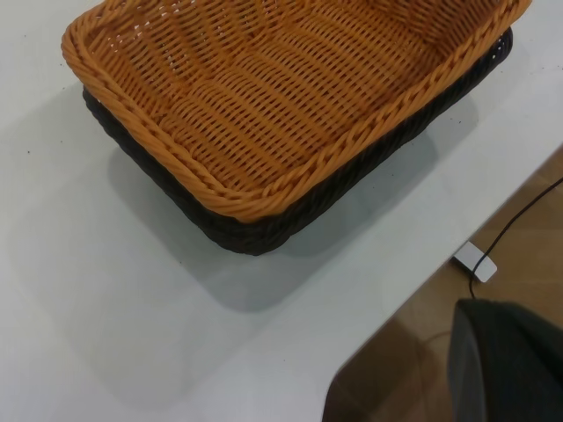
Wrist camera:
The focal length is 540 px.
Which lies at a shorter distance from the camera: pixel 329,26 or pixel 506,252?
Pixel 329,26
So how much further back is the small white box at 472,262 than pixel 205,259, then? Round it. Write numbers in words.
Ninety-five centimetres
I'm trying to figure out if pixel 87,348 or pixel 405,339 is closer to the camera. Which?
Pixel 87,348
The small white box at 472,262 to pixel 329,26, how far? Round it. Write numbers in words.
One hundred four centimetres
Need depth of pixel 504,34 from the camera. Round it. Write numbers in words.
Forty-two centimetres
